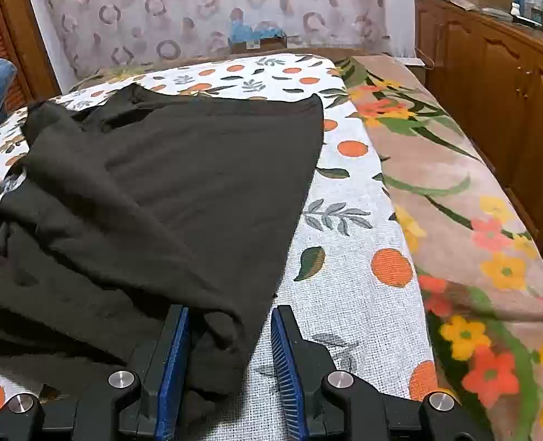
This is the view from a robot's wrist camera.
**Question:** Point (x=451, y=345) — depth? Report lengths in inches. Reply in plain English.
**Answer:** Point (x=451, y=345) has a depth from the camera of 14.5 in.

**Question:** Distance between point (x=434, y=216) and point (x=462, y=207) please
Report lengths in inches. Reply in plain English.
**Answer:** The vector from point (x=434, y=216) to point (x=462, y=207) has a length of 2.9 in.

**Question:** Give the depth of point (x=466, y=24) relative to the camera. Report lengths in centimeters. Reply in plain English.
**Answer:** In camera coordinates, point (x=466, y=24) has a depth of 121.7 cm.

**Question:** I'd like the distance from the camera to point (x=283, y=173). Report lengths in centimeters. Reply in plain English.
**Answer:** The z-distance from the camera to point (x=283, y=173) is 20.8 cm.

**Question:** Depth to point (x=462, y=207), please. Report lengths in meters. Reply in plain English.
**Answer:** Seen from the camera, point (x=462, y=207) lies at a depth of 0.564 m.

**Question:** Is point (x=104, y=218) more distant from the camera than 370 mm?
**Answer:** no

